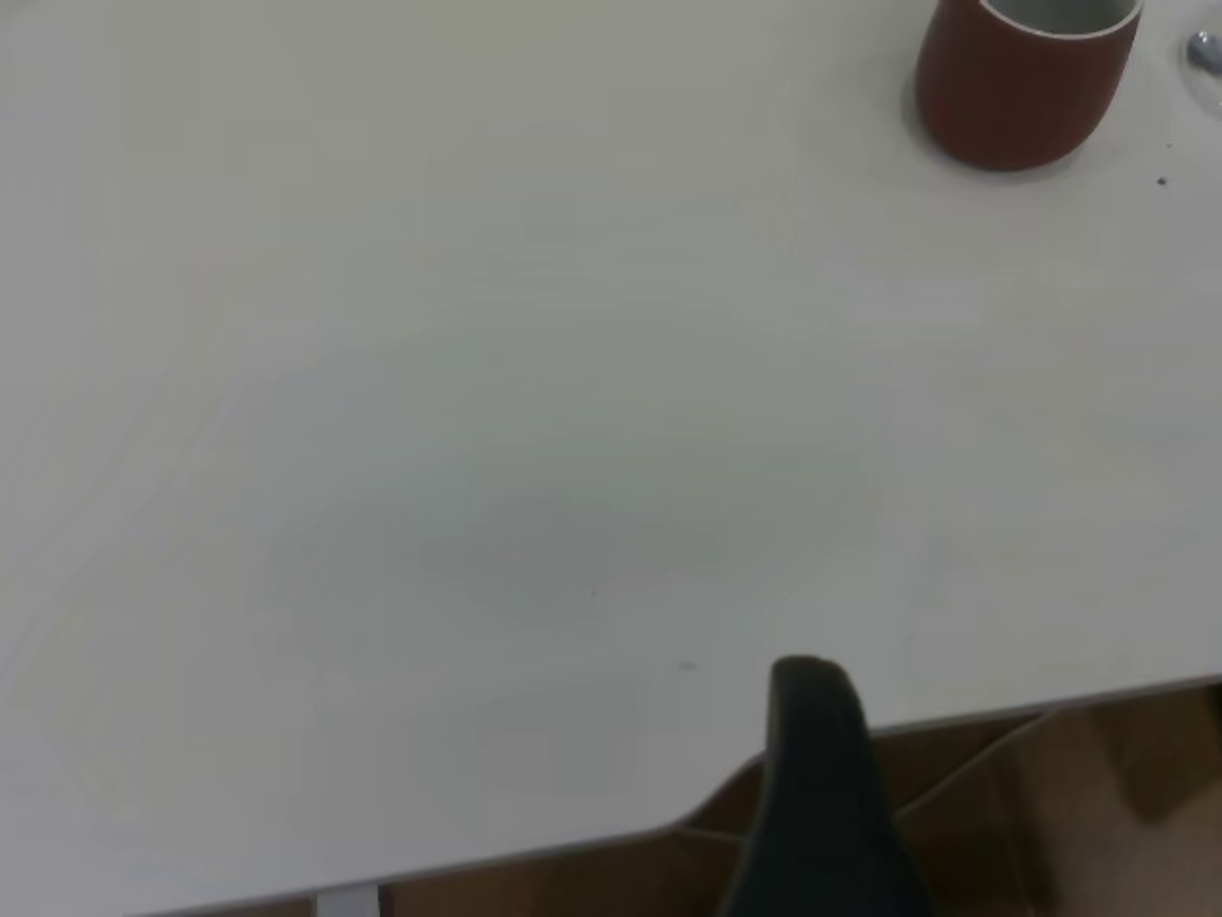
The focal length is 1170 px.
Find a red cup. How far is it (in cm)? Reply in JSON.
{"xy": [1022, 86], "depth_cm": 51.5}
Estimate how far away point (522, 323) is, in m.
0.529
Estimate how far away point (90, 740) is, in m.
0.447
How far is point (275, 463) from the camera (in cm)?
49.7
